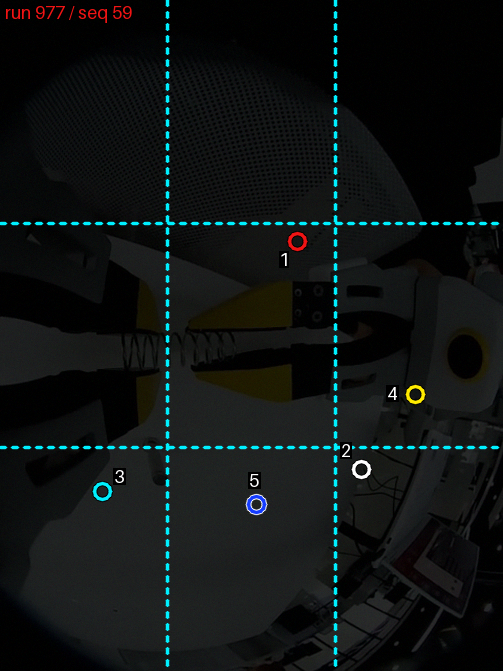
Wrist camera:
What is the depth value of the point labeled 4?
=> ~11.1 centimetres.
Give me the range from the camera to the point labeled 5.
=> ~23.6 centimetres.
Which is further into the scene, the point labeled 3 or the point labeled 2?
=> The point labeled 2.
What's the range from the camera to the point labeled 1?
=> ~20.2 centimetres.
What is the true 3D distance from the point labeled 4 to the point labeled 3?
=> ~27.5 centimetres.
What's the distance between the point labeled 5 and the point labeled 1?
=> ~31.6 centimetres.
